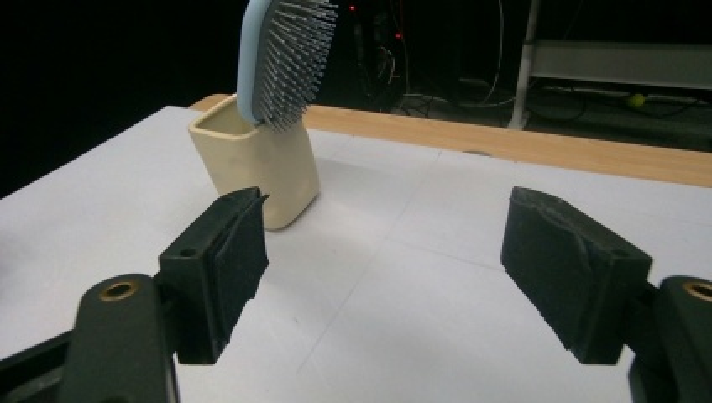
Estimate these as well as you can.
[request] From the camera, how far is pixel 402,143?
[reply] 444 millimeters.
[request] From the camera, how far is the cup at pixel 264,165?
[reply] 304 millimeters.
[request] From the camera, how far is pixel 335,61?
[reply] 1825 millimeters.
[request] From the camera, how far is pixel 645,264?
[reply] 66 millimeters.
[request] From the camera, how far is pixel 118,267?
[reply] 349 millimeters.
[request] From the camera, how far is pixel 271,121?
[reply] 286 millimeters.
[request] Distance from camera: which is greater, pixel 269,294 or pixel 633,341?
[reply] It's pixel 269,294.
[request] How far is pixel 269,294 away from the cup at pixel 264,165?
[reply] I'd say 106 millimeters.
